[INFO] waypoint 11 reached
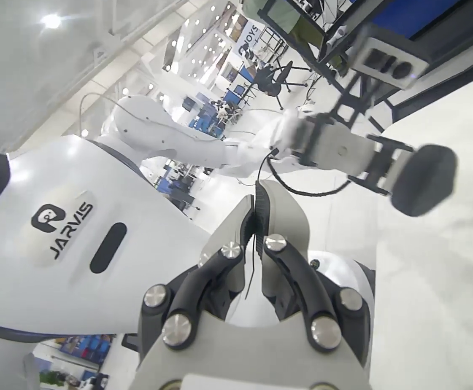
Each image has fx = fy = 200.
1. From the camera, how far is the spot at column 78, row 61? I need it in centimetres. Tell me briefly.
About 393 centimetres from the camera.
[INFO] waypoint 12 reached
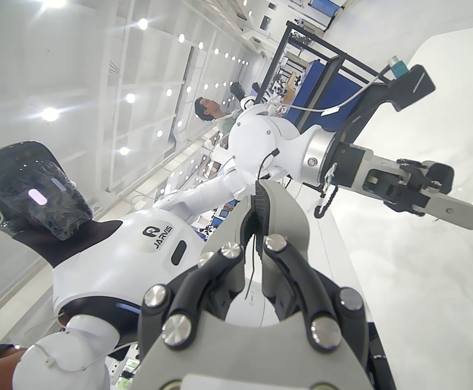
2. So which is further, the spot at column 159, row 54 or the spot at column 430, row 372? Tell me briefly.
The spot at column 159, row 54, it's more distant.
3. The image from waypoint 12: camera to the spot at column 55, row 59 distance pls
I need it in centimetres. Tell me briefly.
It's 277 centimetres away.
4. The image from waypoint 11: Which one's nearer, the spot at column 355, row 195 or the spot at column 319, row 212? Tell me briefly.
Looks like the spot at column 355, row 195.
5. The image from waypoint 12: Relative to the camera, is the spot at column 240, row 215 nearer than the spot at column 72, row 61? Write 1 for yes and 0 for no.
1
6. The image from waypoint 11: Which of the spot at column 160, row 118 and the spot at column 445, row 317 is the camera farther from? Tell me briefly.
The spot at column 160, row 118 is deeper.
